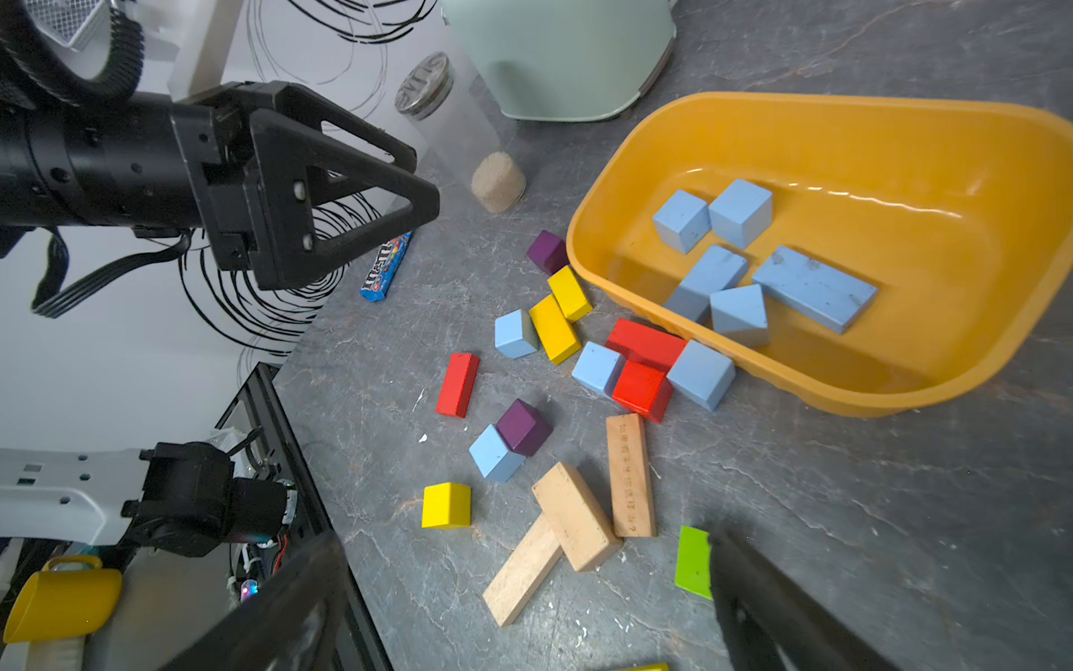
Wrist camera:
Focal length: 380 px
Prompt: Range to the yellow tub? Give it in cm.
Response: The depth is 23.2 cm.

Prompt: Not the length, the width: how wide is the blue building block at column 817, row 289? Give it in cm.
Response: Probably around 3.3 cm.

Prompt: Which is further into the scene, the blue building block at column 817, row 289 or the yellow block at column 556, row 334?
Response: My answer is the yellow block.

Prompt: How much is the distance from the yellow block at column 556, row 334 to the yellow tub at column 922, row 192? Give it in cm.
Response: That's roughly 25.5 cm.

